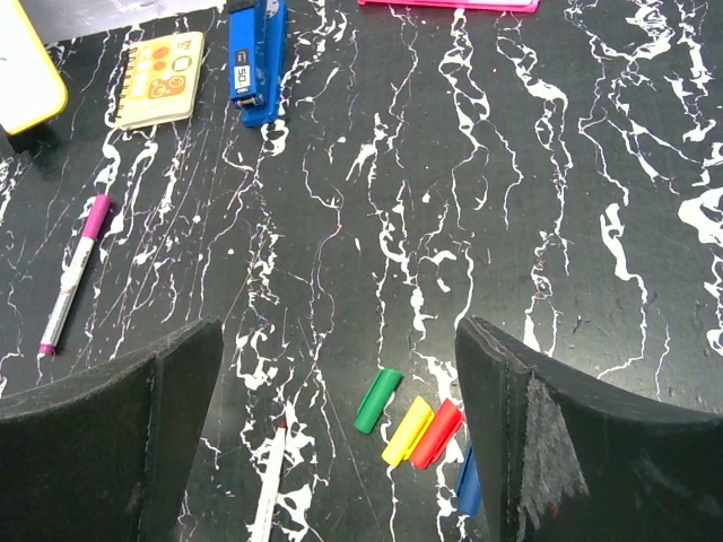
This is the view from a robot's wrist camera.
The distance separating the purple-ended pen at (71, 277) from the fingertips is 31.9 cm.
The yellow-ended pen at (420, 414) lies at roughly 26.0 cm from the camera.
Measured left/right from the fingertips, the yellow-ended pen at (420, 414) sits 4.3 cm right.
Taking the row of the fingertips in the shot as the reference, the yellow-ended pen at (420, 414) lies below it.
